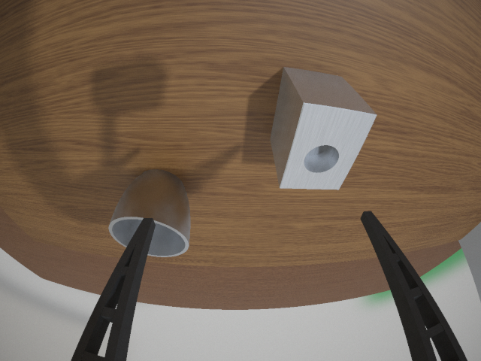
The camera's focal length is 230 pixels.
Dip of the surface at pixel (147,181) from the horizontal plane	77 degrees
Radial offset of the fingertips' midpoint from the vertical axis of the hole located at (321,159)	2 in
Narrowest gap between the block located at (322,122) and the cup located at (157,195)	4 in
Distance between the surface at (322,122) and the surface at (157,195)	6 in
